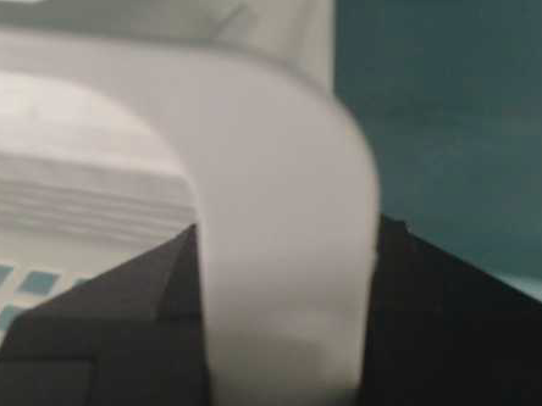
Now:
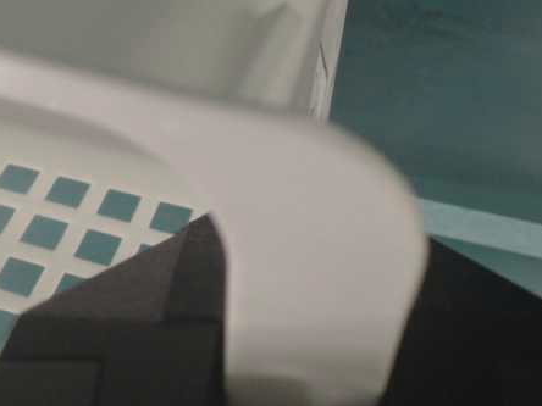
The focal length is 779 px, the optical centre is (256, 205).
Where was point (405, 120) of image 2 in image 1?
[423, 204]
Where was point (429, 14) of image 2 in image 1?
[429, 106]
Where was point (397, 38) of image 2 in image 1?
[402, 131]
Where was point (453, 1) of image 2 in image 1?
[450, 93]
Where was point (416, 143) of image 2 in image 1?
[437, 224]
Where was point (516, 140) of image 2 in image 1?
[534, 215]
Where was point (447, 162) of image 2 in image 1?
[469, 240]
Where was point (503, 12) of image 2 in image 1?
[500, 99]
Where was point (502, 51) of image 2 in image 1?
[505, 134]
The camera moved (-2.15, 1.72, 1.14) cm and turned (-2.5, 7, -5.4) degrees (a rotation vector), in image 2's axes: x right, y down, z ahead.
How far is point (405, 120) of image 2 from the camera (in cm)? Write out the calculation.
Match in image 1: (423, 204)
Lens distortion: small
Corrected for the turn = (423, 204) rotated by (2.5, -7, 5.4) degrees = (327, 181)
Parallax in x = 327 - 405 = -78 px
Pixels from centre = 327 - 256 = 71 px
Depth = (focal length * move right - pixels from centre * move ahead) / parallax = (779 * (-2.15) - 71 * 1.14) / (-78) = (-1674.85 - 80.94) / (-78) = -1755.79 / (-78) = 22.5 cm
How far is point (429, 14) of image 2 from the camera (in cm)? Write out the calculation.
Match in image 1: (429, 106)
Lens distortion: small
Corrected for the turn = (429, 106) rotated by (2.5, -7, 5.4) degrees = (342, 86)
Parallax in x = 342 - 429 = -87 px
Pixels from centre = 342 - 256 = 86 px
Depth = (focal length * move right - pixels from centre * move ahead) / parallax = (779 * (-2.15) - 86 * 1.14) / (-87) = (-1674.85 - 98.04) / (-87) = -1772.89 / (-87) = 20.4 cm
